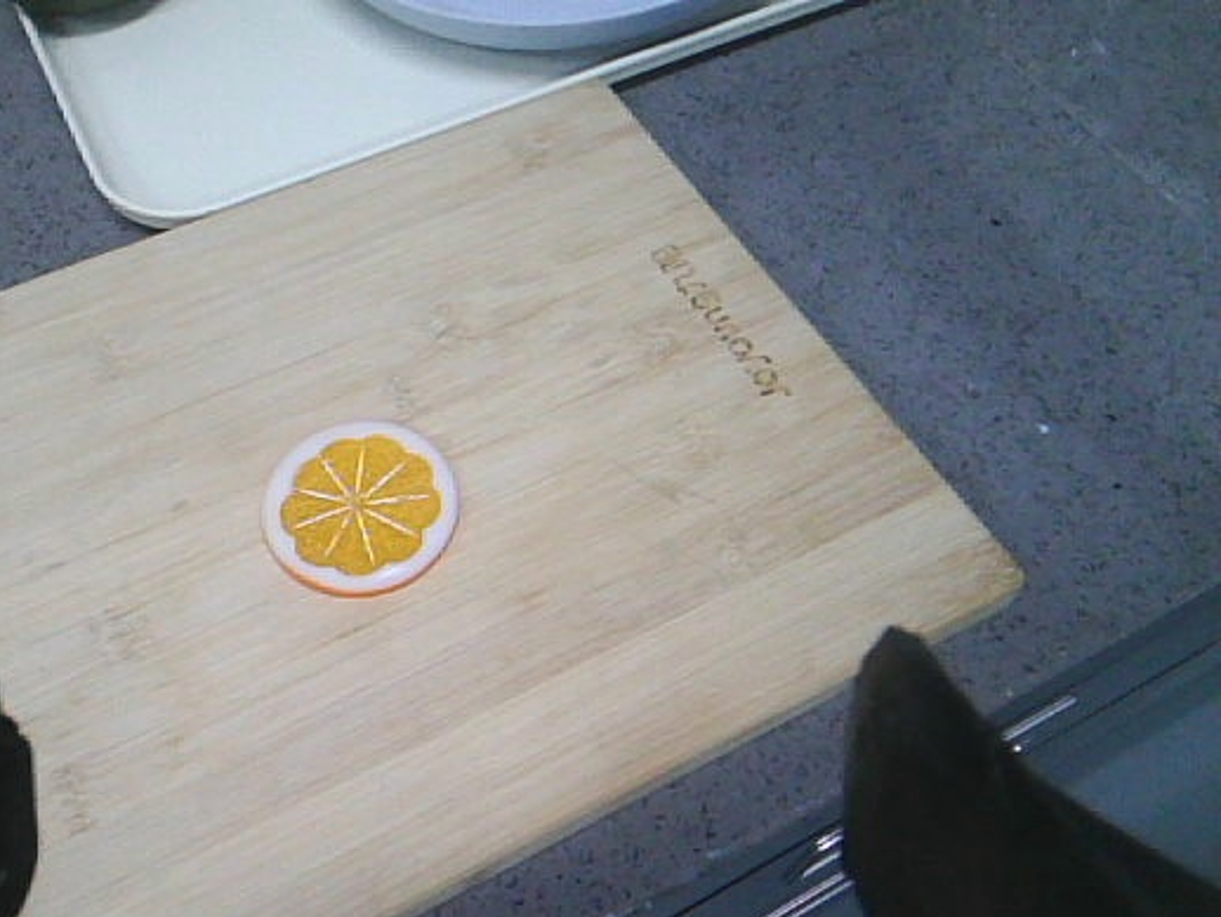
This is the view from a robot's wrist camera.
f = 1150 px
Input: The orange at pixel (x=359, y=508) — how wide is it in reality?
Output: Around 2 in, I'd say.
